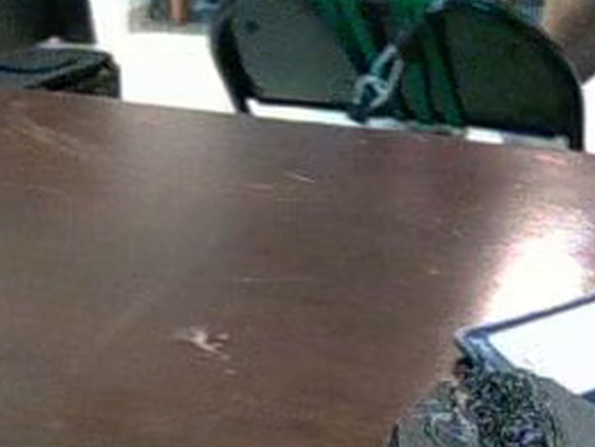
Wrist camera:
Along the camera's viewing axis, the spot at column 568, row 14 is 1.083 meters out.
The spot at column 74, row 416 sits 0.346 meters from the camera.
Judging by eye, the spot at column 589, row 388 is 0.329 meters from the camera.
Between the spot at column 44, row 429 and the spot at column 318, row 176, the lens is nearest to the spot at column 44, row 429.
The spot at column 313, row 160 has a depth from the camera of 0.563 meters.
From where the picture was taken, the spot at column 336, row 263 is about 0.442 meters away.
The distance separating the spot at column 336, row 263 and the spot at column 318, row 176 is roughly 0.109 meters.
